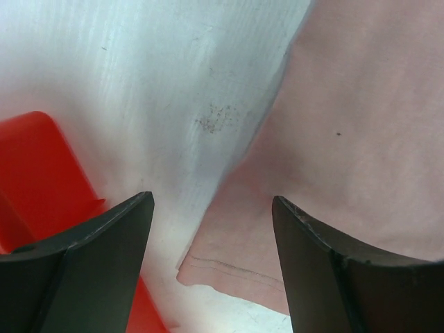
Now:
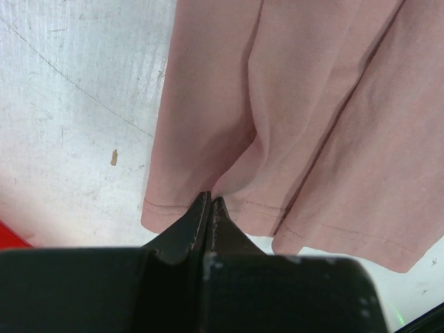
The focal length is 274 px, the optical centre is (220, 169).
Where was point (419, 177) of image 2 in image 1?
out of view
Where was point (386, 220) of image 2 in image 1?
out of view
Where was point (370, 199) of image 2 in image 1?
out of view
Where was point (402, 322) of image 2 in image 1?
out of view
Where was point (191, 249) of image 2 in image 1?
on the gripper
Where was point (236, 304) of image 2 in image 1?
on the gripper
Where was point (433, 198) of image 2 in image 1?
out of view
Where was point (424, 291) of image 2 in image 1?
out of view
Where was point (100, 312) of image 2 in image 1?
on the gripper
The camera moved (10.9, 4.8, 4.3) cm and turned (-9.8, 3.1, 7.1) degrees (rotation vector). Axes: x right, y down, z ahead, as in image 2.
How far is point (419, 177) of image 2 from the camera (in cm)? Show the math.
Same point in image 1: out of view, so can't triangulate
Depth by eye ≈ 17.0 cm
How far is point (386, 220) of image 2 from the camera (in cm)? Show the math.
Same point in image 1: out of view, so can't triangulate
Depth by eye ≈ 19.2 cm
